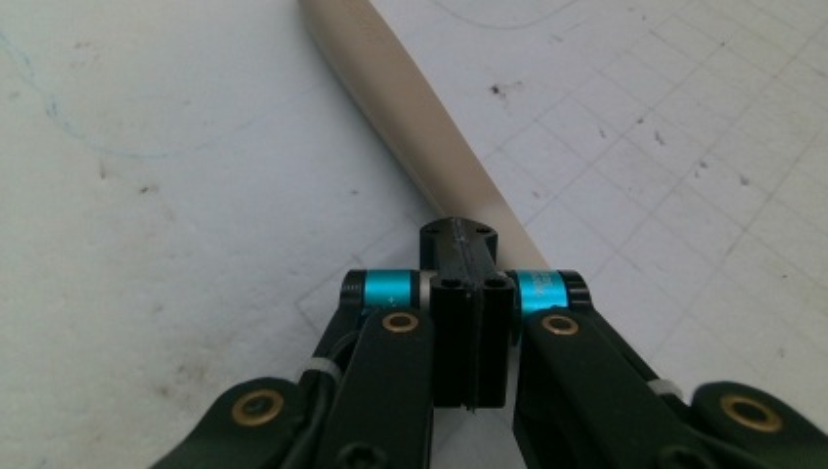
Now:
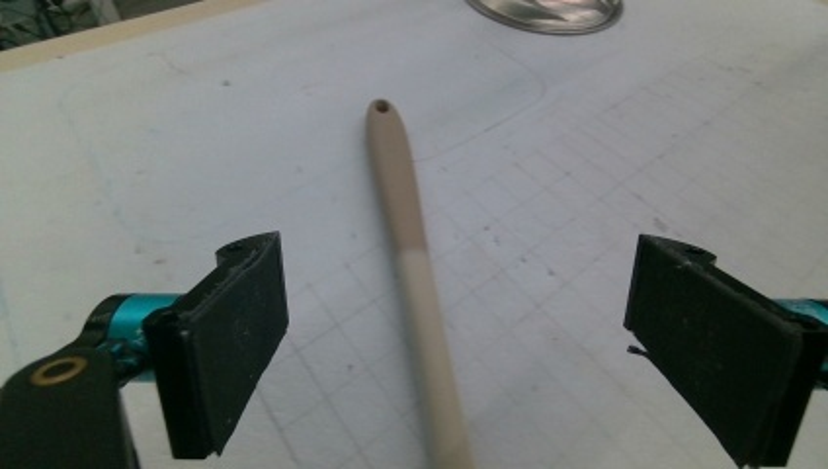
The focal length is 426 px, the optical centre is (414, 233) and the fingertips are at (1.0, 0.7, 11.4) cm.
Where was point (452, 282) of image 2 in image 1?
[618, 200]
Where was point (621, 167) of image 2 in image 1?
[789, 35]
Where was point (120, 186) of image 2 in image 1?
[48, 67]
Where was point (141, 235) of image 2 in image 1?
[103, 146]
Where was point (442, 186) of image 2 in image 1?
[562, 62]
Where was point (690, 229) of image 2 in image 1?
out of view
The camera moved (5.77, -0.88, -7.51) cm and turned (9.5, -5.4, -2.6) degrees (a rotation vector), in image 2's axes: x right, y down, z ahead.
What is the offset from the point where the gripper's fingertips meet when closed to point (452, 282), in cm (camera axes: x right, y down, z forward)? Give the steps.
Match in image 1: (618, 200)
Lens distortion: small
Corrected for the turn = (618, 200) rotated by (-9.5, 5.4, 2.6) degrees = (670, 282)
Disparity in x = 670 - 452 = 218 px
Pixels from centre = 670 - 414 = 256 px
Depth = (focal length * move right - pixels from centre * move ahead) / disparity = (426 * 5.77 - 256 * (-7.51)) / 218 = (2458.02 - (-1922.56)) / 218 = 4380.58 / 218 = 20.1 cm
Right of the camera = (x - centre x) * depth / focal length = (452 - 414) * 20.1 / 426 = 1.8 cm
Down from the camera = (y - centre y) * depth / focal length = (282 - 233) * 20.1 / 426 = 2.3 cm
From the fingertips = (right, down, depth) - fingertips = (1.8, 2.3, 20.1) - (1.0, 0.7, 11.4) = (0.8, 1.6, 8.7) cm
If I closed now, would that point be between the fingertips? no
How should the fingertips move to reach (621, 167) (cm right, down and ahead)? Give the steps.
Match in image 1: (789, 35)
Lens distortion: small
Corrected for the turn = (789, 35) rotated by (-9.5, 5.4, 2.6) degrees = (848, 120)
Disparity in x = 848 - 621 = 227 px
Pixels from centre = 848 - 414 = 434 px
Depth = (focal length * move right - pixels from centre * move ahead) / disparity = (426 * 5.77 - 434 * (-7.51)) / 227 = (2458.02 - (-3259.34)) / 227 = 5717.36 / 227 = 25.2 cm
Right of the camera ~ 12.4 cm
Down from the camera ~ -4.0 cm
From the fingertips = (right, down, depth) - fingertips = (12.4, -4.0, 25.2) - (1.0, 0.7, 11.4) = (11.4, -4.7, 13.8) cm
If I closed now, would that point be between the fingertips? no
